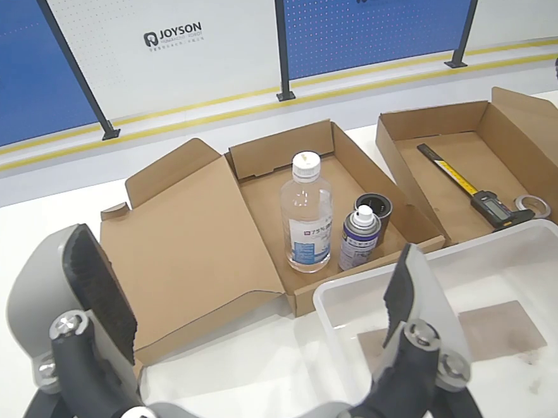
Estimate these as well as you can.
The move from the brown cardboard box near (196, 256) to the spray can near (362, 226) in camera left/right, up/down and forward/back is 0.21 meters to the right, 0.04 meters up and 0.08 meters back.
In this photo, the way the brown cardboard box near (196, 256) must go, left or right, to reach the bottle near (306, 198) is right.
